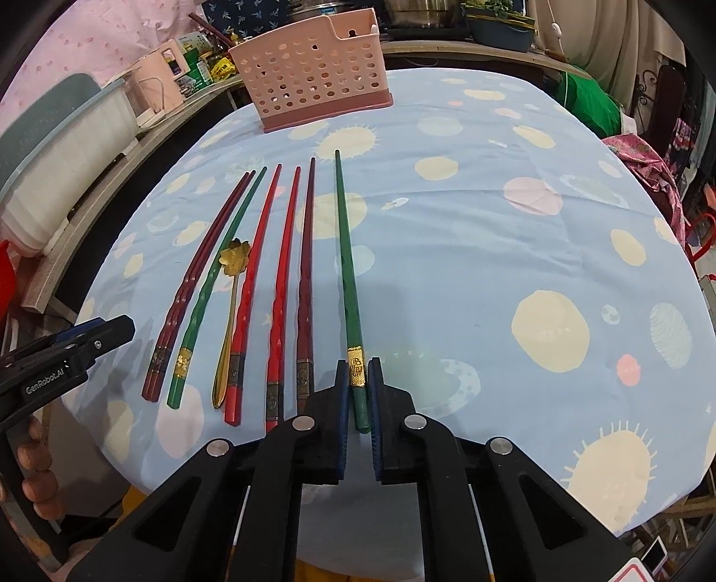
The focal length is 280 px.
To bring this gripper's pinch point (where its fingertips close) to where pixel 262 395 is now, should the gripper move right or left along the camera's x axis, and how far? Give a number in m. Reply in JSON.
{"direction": "left", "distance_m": 0.052}

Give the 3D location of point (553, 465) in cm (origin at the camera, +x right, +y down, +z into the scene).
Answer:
(8.7, 7.4, 8.5)

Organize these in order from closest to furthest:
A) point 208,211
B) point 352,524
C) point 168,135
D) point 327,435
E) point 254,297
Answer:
point 327,435, point 352,524, point 254,297, point 208,211, point 168,135

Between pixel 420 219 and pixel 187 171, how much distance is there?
367 millimetres

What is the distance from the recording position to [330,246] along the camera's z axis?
0.177m

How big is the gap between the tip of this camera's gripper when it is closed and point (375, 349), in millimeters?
15

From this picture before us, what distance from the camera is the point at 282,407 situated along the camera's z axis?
0.415 feet

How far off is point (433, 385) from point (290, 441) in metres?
0.076

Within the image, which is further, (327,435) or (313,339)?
(313,339)

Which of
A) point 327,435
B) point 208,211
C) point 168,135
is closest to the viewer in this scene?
point 327,435

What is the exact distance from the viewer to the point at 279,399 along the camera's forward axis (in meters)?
0.127

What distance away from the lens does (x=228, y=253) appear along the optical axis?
0.607 feet

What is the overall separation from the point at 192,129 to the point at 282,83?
1.709 ft

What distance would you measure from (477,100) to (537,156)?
0.157 meters

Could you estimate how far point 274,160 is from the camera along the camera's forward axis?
0.263 meters

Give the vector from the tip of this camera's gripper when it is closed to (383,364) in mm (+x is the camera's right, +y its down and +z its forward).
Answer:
(10, -6, 0)

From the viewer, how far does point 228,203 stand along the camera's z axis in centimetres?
23.4

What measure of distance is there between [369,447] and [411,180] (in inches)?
7.17

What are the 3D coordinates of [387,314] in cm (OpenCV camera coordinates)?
(1.4, 0.7, 14.3)

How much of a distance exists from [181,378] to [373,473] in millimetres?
128

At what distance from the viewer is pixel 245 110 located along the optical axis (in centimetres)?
46.1

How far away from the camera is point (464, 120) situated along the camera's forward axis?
0.239 m

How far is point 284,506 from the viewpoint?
0.043 m

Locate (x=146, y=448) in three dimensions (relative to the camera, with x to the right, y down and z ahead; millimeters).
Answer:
(-143, 99, 124)

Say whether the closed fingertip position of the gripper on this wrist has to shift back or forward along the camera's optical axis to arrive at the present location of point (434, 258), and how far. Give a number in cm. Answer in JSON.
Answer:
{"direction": "forward", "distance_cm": 2.6}

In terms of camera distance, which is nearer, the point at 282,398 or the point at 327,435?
the point at 327,435

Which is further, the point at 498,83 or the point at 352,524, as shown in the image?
the point at 498,83
